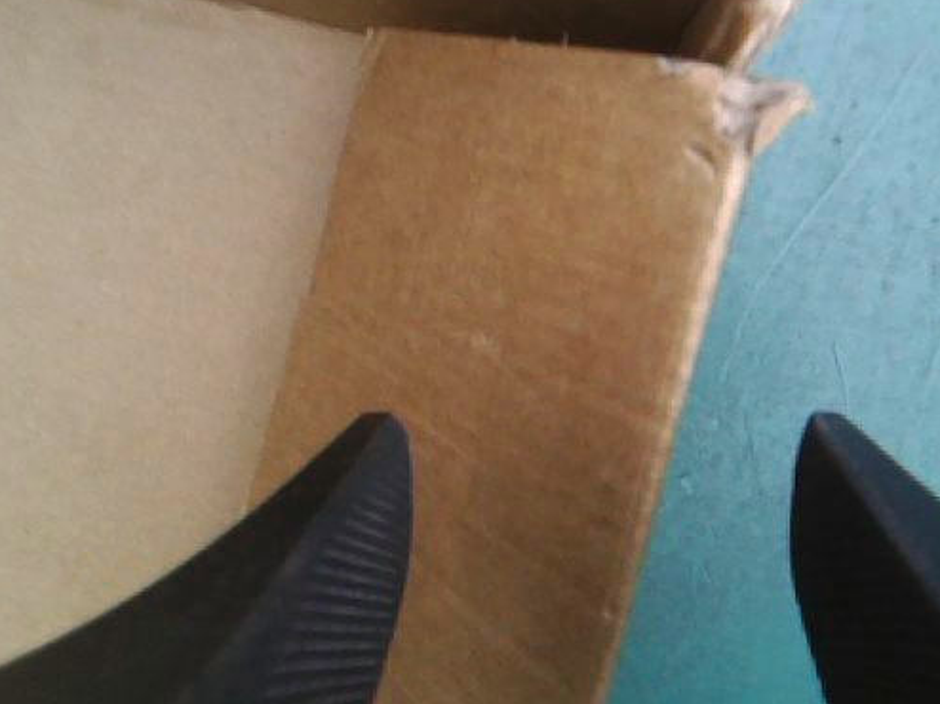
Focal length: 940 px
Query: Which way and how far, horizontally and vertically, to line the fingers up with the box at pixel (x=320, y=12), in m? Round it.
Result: 0.06 left / 0.05 up
